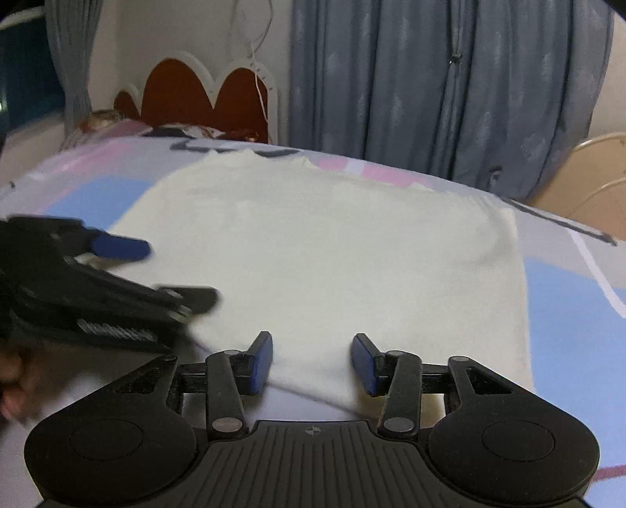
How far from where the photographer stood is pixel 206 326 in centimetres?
17.1

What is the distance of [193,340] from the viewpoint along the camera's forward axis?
0.544 ft

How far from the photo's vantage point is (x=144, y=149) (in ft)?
1.62

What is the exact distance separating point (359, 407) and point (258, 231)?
0.602 ft

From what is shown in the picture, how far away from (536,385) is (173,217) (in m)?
0.35

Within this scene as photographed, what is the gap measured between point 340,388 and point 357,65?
4.089 feet

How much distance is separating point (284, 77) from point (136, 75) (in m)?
1.15

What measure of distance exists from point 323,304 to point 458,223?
7.80 inches

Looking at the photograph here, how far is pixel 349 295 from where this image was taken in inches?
8.06

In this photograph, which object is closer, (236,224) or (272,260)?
(272,260)

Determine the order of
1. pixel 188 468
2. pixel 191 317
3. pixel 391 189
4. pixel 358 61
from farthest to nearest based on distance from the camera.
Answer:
pixel 358 61
pixel 391 189
pixel 191 317
pixel 188 468

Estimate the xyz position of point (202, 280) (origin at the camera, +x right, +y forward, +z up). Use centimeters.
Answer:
(-8.4, 21.1, -0.8)

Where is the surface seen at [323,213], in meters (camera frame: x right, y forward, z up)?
(0.011, 0.283, 0.055)

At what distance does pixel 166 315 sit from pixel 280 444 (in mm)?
122

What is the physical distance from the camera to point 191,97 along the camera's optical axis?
1356 millimetres

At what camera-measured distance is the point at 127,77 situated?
141.3 cm

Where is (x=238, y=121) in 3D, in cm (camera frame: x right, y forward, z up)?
(-38.9, 135.0, 77.5)

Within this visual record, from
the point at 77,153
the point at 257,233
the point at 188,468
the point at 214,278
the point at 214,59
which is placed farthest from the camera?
the point at 214,59

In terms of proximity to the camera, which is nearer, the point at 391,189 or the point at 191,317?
the point at 191,317

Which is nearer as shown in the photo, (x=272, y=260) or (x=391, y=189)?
(x=272, y=260)

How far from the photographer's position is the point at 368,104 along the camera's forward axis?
3.519ft

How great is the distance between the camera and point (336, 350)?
0.15m

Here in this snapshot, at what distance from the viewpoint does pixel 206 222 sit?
0.27 metres
